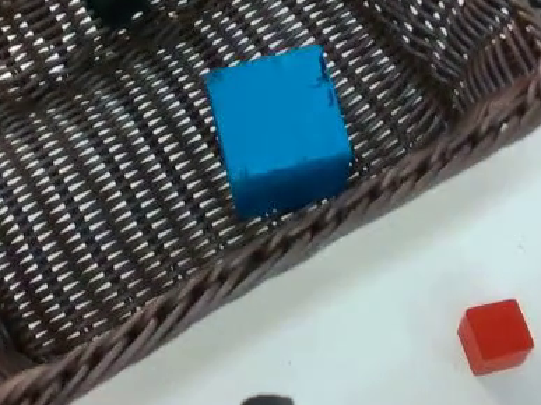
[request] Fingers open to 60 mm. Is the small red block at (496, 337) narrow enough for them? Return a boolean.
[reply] true
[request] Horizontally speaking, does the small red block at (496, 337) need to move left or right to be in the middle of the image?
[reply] left
